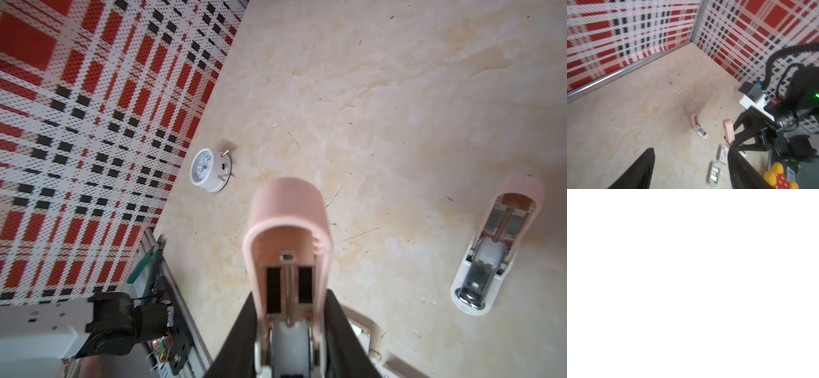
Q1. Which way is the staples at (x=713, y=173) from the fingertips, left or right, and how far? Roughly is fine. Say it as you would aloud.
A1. right: eighty-two millimetres

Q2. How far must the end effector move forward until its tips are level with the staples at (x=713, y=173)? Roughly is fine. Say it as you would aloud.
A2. one hundred fifty-six millimetres

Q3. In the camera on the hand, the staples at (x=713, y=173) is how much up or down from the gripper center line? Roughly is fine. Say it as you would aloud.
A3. down: three hundred eighteen millimetres

